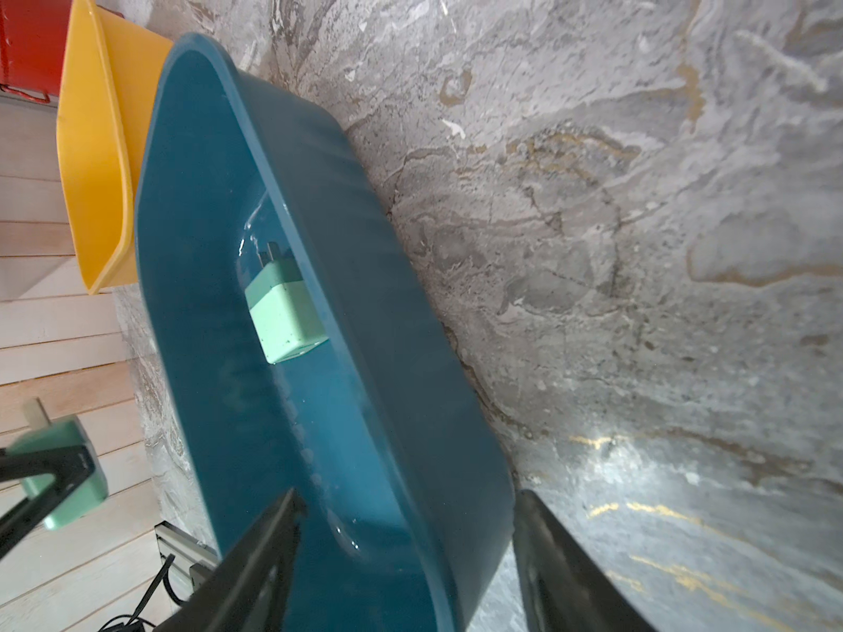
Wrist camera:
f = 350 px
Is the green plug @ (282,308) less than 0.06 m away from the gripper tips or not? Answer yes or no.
No.

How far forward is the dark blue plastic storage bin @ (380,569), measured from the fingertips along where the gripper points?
0.055 m ahead.

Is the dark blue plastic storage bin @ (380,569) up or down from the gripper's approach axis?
In the gripper frame, the vertical direction toward the dark blue plastic storage bin @ (380,569) is down.

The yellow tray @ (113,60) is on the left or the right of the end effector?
Left for the yellow tray @ (113,60).

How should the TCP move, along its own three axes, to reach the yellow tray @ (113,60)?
The TCP reaches the yellow tray @ (113,60) after a tool-frame translation of 0.193 m to the left, 0.122 m up and 0.206 m forward.

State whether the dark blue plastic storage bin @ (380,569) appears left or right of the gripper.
For the dark blue plastic storage bin @ (380,569), it's left.

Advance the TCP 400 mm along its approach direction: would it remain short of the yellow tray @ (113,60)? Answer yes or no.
No.

